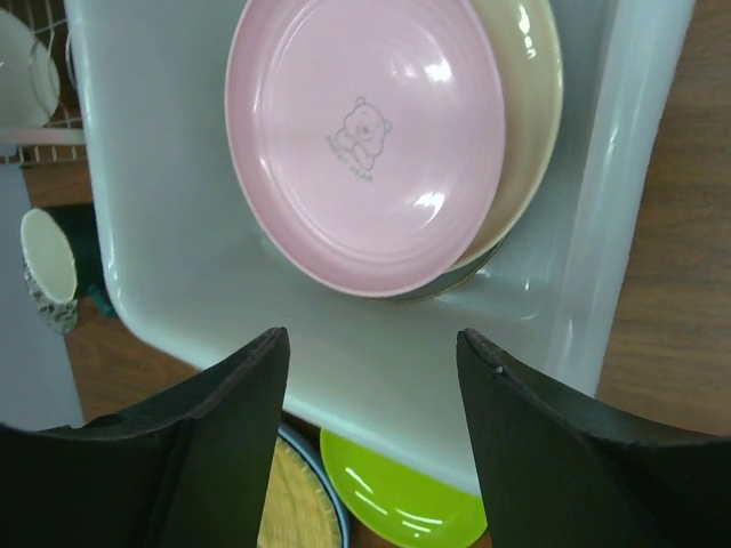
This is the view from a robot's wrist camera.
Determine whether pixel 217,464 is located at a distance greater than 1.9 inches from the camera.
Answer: yes
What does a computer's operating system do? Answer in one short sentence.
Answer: It manages the computer's hardware and lets other programs run.
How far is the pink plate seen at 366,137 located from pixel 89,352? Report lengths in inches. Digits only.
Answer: 22.3
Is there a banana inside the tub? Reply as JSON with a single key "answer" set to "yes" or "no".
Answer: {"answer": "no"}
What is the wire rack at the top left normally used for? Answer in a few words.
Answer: Holding and drying dishes
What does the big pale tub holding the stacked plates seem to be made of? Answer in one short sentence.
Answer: It seems to be made of smooth plastic.
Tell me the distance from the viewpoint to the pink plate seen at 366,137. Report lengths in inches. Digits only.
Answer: 10.9
